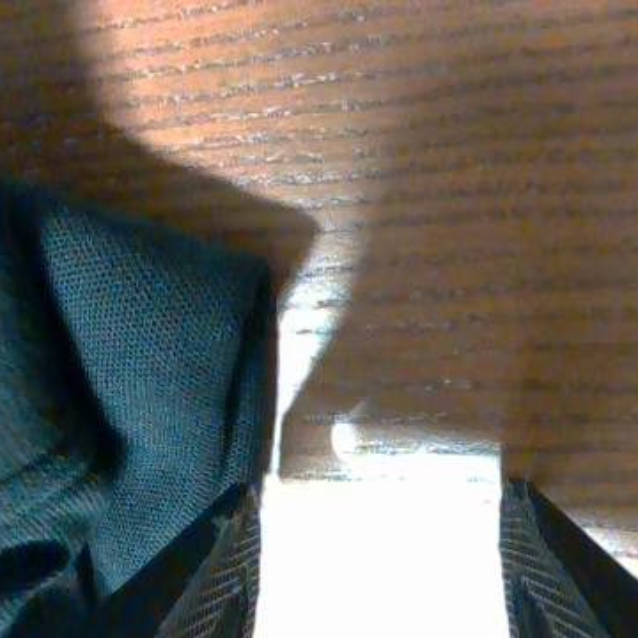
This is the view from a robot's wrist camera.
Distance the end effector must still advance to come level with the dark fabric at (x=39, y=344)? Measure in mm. 11 millimetres
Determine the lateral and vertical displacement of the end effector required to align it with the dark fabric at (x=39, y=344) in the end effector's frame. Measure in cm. Left: 5.5 centimetres / up: 2.8 centimetres
